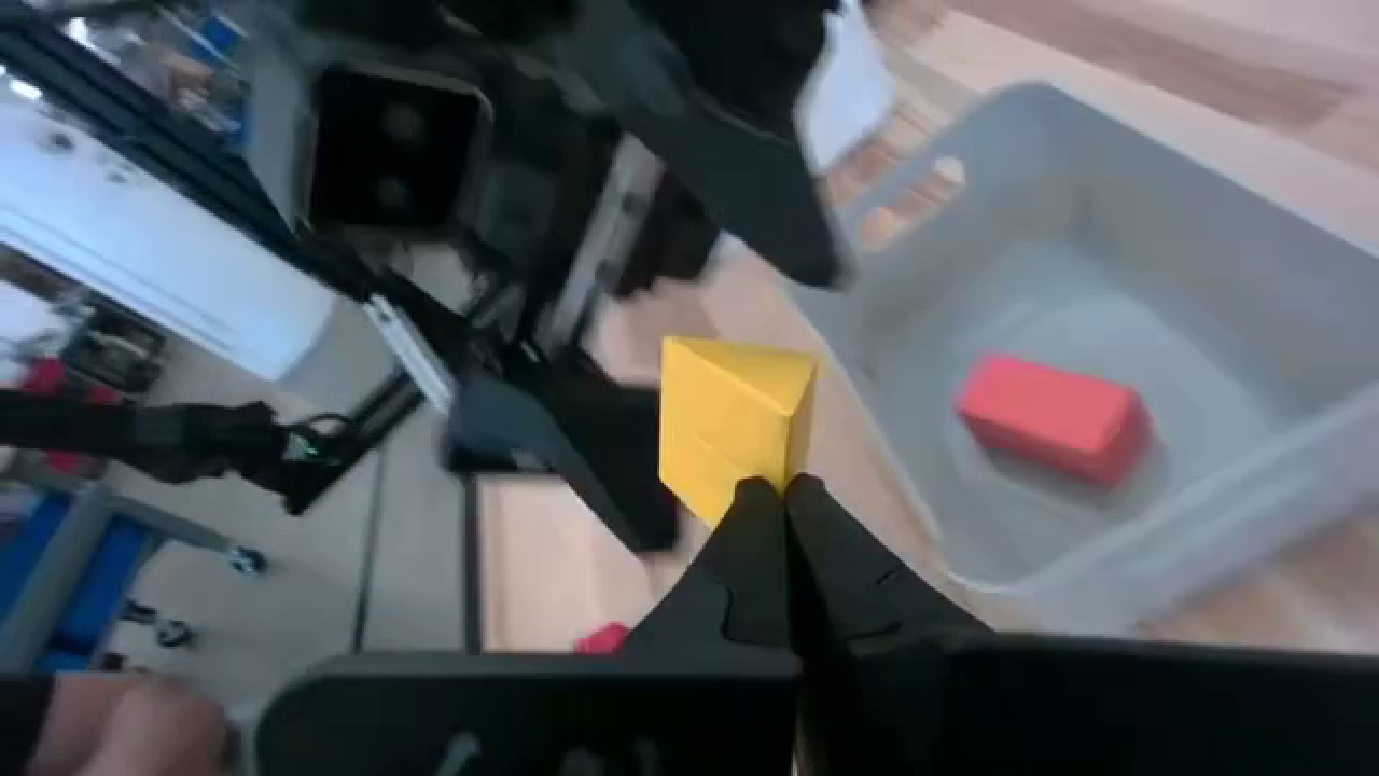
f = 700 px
Width-wise, the red block at x=1052, y=414 comes in at 36 millimeters.
The red block at x=1052, y=414 lies at roughly 258 millimeters from the camera.
